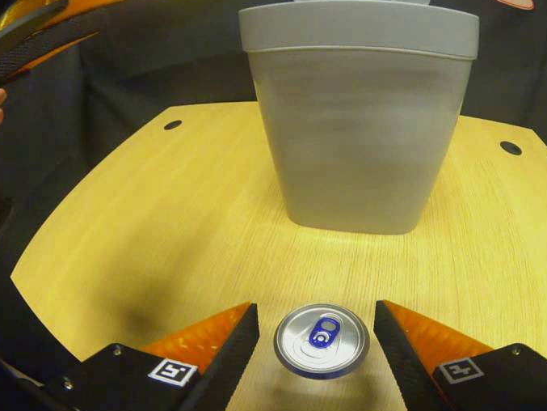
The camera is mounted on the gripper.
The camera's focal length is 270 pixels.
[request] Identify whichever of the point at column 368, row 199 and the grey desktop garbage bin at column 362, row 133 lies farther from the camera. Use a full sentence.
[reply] Between the grey desktop garbage bin at column 362, row 133 and the point at column 368, row 199, the one that lies farther from the camera is the point at column 368, row 199.
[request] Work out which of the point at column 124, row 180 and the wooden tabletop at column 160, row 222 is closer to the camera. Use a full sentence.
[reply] Of the point at column 124, row 180 and the wooden tabletop at column 160, row 222, the shallower in depth is the wooden tabletop at column 160, row 222.
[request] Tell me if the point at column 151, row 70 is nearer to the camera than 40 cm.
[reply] No
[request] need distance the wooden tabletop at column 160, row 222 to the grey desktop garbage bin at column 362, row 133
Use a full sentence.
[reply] The direct distance between the wooden tabletop at column 160, row 222 and the grey desktop garbage bin at column 362, row 133 works out to 31 cm.
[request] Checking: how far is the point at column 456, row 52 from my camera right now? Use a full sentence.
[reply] Along the camera's viewing axis, the point at column 456, row 52 is 11 cm out.
